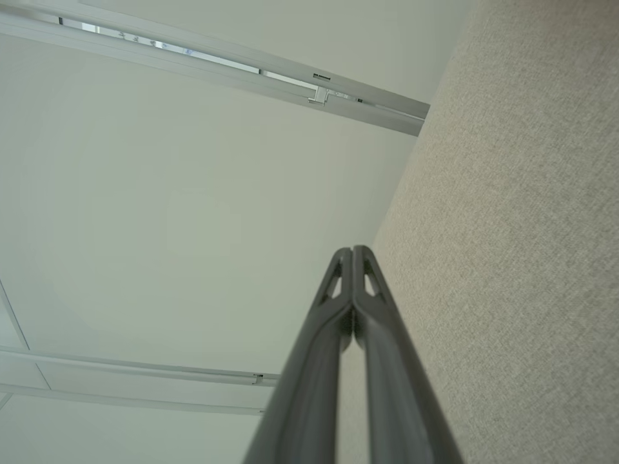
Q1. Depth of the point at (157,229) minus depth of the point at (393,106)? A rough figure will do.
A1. The point at (157,229) is more remote from the camera than the point at (393,106) by 7 inches.

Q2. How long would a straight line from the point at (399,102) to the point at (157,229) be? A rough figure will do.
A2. The direct distance between the point at (399,102) and the point at (157,229) works out to 26 inches.

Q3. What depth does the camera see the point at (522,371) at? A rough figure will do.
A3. The distance between the lens and the point at (522,371) is 6 inches.

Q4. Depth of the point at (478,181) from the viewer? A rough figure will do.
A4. The point at (478,181) has a depth from the camera of 9 inches.

